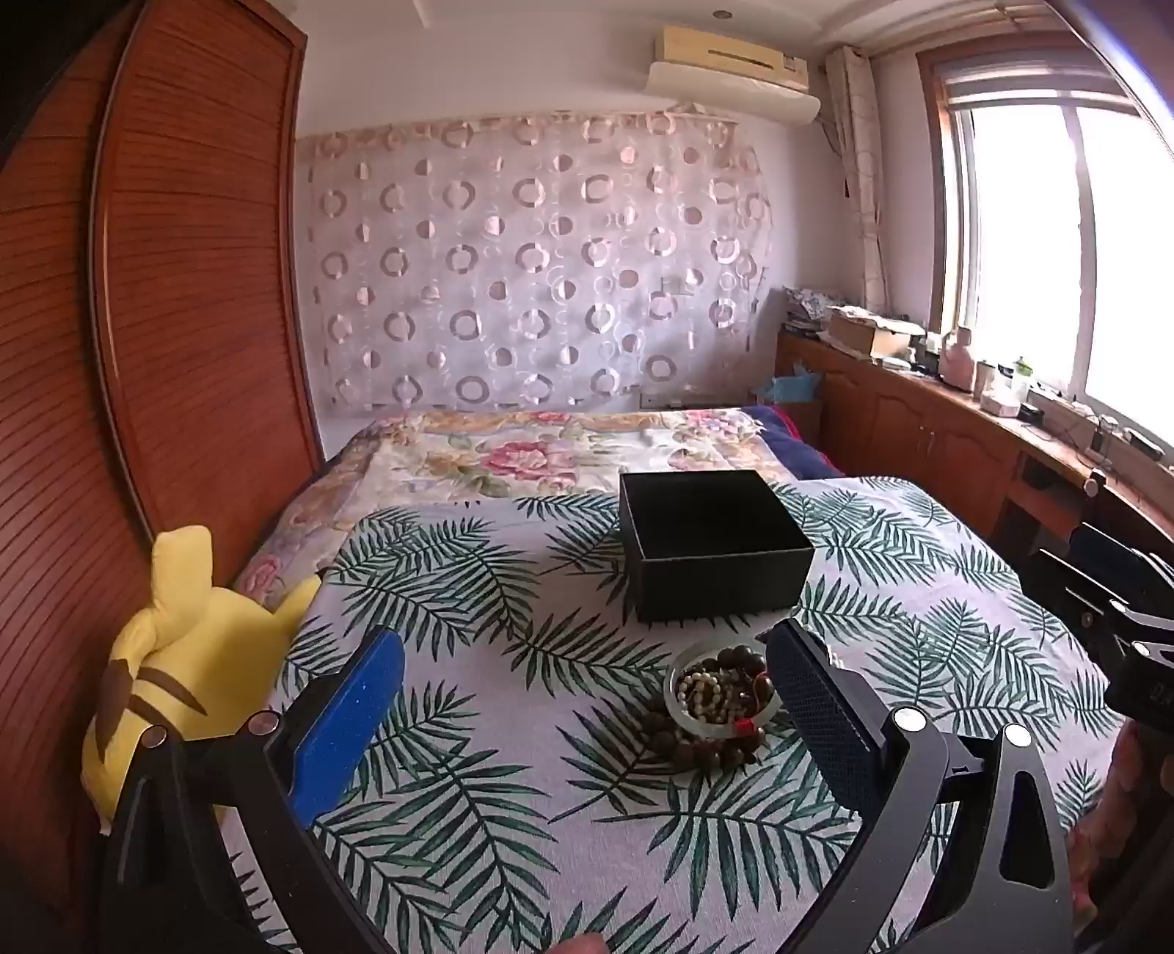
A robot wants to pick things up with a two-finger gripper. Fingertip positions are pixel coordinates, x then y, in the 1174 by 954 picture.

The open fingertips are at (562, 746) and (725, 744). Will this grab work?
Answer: No

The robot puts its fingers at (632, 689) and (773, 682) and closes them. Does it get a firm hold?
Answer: Yes

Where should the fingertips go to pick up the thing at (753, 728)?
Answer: [[637, 692], [773, 693]]

